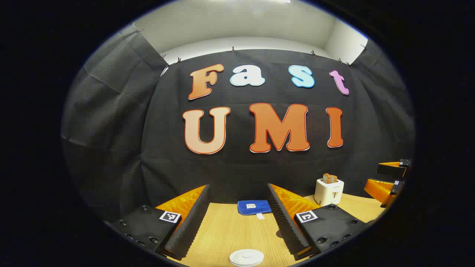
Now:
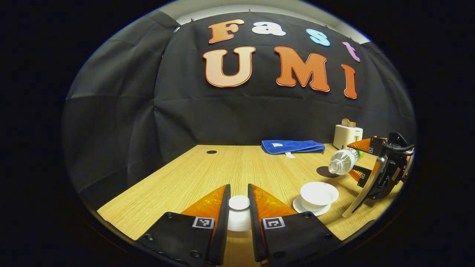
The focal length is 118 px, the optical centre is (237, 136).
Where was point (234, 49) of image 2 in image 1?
[210, 111]
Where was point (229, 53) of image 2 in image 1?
[206, 115]
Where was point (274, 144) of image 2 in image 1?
[247, 206]
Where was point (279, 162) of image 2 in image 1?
[246, 224]
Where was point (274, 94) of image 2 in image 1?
[249, 161]
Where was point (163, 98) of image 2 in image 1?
[148, 155]
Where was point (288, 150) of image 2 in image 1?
[260, 212]
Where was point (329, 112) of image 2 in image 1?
[310, 168]
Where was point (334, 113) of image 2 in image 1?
[316, 167]
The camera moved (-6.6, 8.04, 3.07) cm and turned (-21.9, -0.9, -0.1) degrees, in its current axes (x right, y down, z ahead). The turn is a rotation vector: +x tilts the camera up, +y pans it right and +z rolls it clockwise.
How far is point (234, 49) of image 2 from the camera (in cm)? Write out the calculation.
In image 1: (210, 111)
Lens distortion: too large to triangulate
Estimated depth ≈ 25.1 cm
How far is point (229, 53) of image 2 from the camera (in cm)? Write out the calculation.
In image 1: (206, 115)
Lens distortion: too large to triangulate
Estimated depth ≈ 25.9 cm
